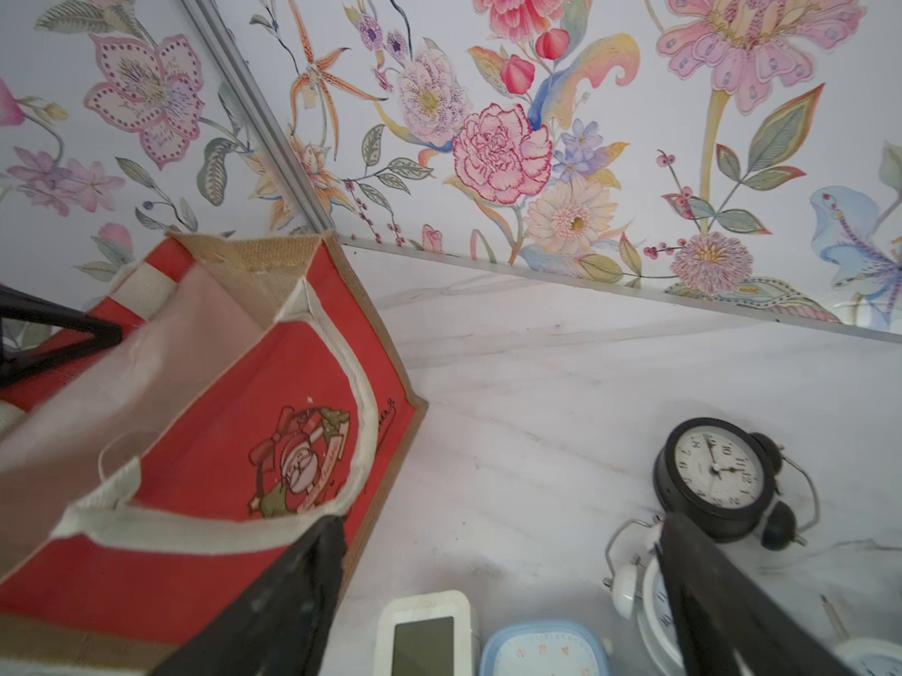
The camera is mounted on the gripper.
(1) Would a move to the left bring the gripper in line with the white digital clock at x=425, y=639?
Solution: yes
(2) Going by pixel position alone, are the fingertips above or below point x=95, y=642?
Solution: above
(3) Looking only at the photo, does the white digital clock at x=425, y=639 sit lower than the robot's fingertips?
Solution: yes
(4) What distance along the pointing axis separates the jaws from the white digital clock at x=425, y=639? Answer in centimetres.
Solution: 8.6
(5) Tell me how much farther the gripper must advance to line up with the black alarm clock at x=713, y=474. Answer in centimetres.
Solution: 16.6
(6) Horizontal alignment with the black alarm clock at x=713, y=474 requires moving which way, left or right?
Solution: right
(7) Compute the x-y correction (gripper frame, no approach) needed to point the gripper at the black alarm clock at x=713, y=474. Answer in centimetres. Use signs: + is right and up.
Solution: [17.4, -15.5]
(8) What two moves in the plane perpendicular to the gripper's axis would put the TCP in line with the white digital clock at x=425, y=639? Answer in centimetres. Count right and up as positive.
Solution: [-5.5, -22.3]
